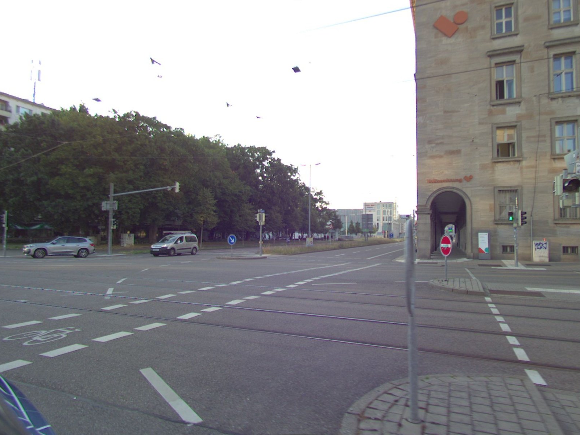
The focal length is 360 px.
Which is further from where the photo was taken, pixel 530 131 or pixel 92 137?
pixel 92 137

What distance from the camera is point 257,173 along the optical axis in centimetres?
6985

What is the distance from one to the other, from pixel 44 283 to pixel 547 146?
90.0 ft

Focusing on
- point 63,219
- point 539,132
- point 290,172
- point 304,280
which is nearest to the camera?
point 304,280

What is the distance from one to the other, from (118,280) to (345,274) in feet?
27.9

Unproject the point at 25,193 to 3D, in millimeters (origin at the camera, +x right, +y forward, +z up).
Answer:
(-25016, 34985, 2228)

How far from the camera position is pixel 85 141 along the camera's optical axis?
4065cm

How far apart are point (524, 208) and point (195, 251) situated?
82.3ft

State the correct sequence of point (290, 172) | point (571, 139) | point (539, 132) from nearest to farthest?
1. point (539, 132)
2. point (571, 139)
3. point (290, 172)

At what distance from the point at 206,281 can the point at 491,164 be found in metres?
20.8

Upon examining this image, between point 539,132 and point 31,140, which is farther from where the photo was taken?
point 31,140

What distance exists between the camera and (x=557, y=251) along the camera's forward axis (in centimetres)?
2221

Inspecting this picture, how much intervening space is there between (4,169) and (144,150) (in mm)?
12269

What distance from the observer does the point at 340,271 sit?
56.0ft

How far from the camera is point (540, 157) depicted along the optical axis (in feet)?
75.0

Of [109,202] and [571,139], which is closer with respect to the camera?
[571,139]

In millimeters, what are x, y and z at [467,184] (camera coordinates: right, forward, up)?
(12193, 24528, 2181)

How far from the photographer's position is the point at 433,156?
25500 millimetres

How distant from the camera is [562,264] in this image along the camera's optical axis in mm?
20912

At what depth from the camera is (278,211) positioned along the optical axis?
70.6 m

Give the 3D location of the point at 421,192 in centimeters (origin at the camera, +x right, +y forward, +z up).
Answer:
(946, 2571, 175)

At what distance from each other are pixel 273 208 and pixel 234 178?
11.0m

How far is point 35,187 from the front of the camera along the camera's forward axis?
35073mm
